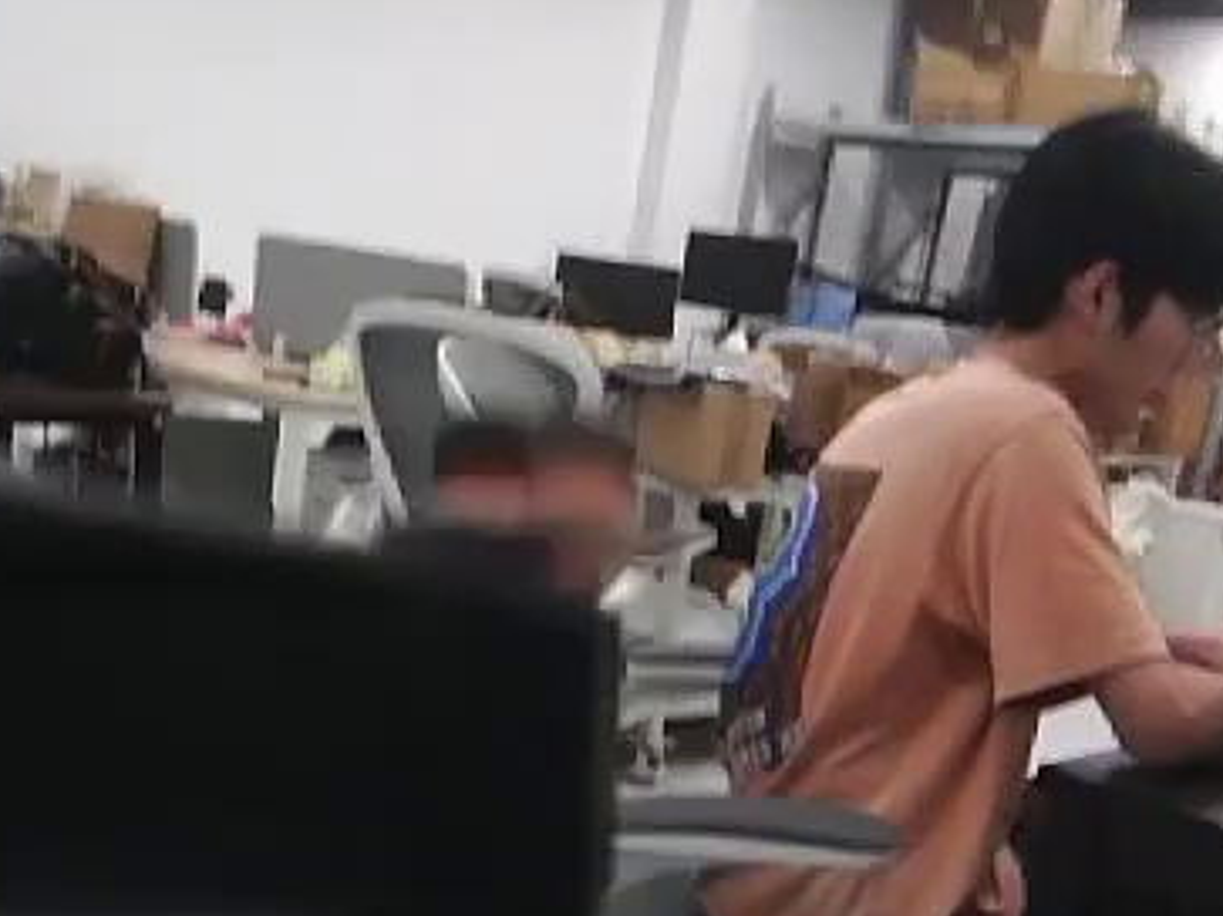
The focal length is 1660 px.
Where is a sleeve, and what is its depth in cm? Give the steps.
Location: (1056, 604)
Edges: (994, 451), (1087, 689)
Apparent size = √((1087 − 994)² + (689 − 451)²) = 256 px
True size ≈ 20.8 cm
Distance = focal length × true size / apparent size = 1660 × 20.8 / 256 = 134.9 cm
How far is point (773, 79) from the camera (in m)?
5.25
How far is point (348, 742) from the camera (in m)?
0.11
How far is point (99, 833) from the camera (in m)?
0.11
